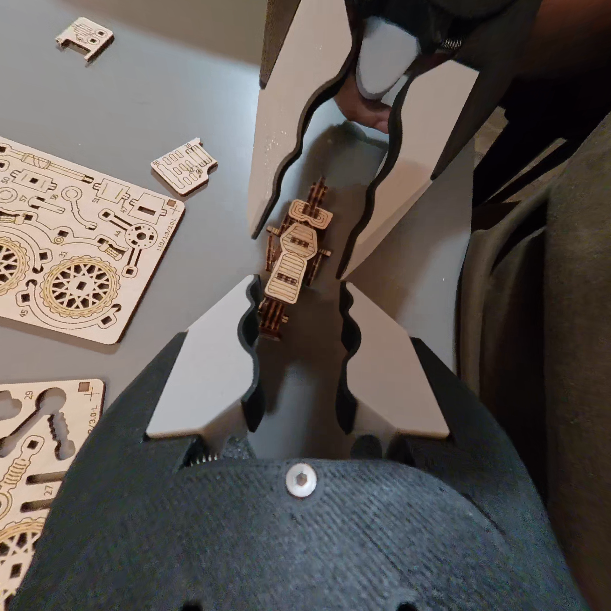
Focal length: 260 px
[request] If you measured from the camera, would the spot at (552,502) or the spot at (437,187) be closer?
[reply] the spot at (552,502)
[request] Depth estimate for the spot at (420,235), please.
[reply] 0.196 meters
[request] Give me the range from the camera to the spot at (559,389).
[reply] 0.113 meters
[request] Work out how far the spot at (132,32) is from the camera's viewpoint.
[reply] 0.183 meters
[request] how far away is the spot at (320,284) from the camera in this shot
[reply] 0.166 meters
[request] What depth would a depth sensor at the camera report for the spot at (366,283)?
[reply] 0.174 meters
